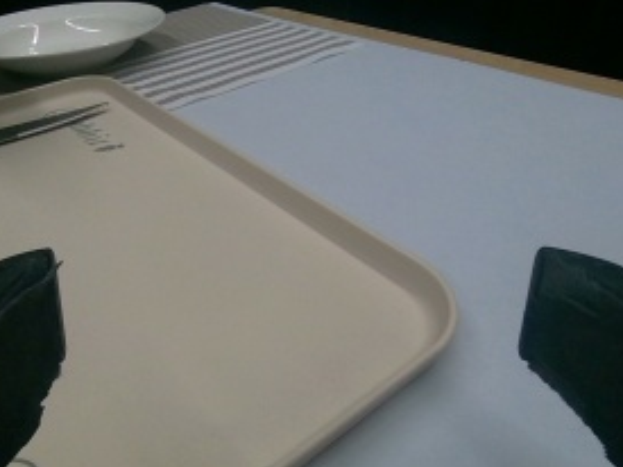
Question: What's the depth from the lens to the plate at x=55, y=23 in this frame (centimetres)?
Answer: 51.0 cm

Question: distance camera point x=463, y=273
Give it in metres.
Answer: 0.226 m

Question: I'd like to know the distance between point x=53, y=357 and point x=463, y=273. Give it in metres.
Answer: 0.184 m

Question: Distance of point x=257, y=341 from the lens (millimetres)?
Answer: 187 mm

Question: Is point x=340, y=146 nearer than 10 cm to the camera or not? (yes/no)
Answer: No

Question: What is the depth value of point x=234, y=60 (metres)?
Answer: 0.465 m

